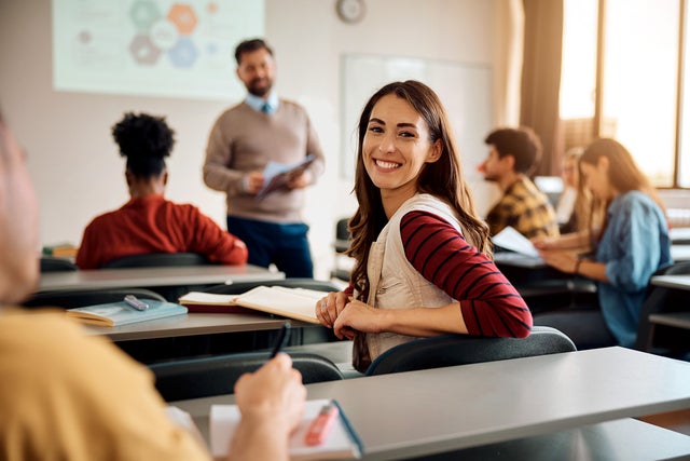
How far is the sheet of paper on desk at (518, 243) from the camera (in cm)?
325.4
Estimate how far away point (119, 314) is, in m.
1.843
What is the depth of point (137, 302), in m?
1.897
